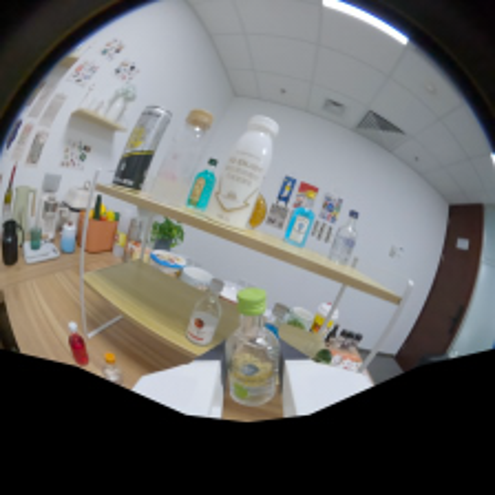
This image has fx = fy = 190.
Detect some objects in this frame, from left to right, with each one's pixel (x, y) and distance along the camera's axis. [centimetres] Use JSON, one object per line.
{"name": "small bottle with orange cap", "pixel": [111, 372], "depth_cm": 19.1}
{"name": "white plastic bottle", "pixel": [124, 219], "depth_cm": 69.3}
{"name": "clear glass liquor bottle", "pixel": [133, 239], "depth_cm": 70.0}
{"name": "black and silver can", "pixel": [138, 153], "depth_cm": 22.4}
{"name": "green potted plant", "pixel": [166, 235], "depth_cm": 141.3}
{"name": "clear bottle with cork lid", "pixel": [171, 184], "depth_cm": 22.5}
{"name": "blue liquor bottle", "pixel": [202, 188], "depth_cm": 33.0}
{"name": "clear glass liquor bottle", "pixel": [206, 312], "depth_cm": 23.4}
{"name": "white plastic bottle", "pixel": [235, 197], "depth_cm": 20.8}
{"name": "clear bottle with cork lid", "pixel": [259, 211], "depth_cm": 32.3}
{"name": "blue liquor bottle", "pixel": [297, 233], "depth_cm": 30.4}
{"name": "white plastic bottle", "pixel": [343, 244], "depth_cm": 29.5}

